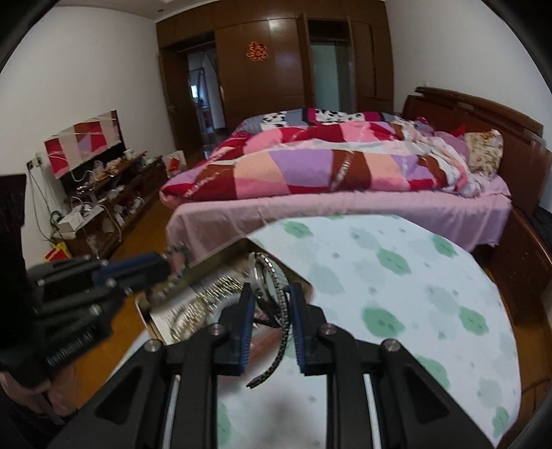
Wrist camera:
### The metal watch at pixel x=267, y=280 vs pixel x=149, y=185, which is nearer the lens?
metal watch at pixel x=267, y=280

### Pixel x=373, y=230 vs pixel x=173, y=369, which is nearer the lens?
pixel x=173, y=369

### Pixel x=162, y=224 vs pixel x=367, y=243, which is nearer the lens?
pixel x=367, y=243

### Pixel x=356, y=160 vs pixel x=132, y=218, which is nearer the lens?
pixel x=356, y=160

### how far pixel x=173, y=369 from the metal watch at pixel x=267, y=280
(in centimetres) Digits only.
6.7

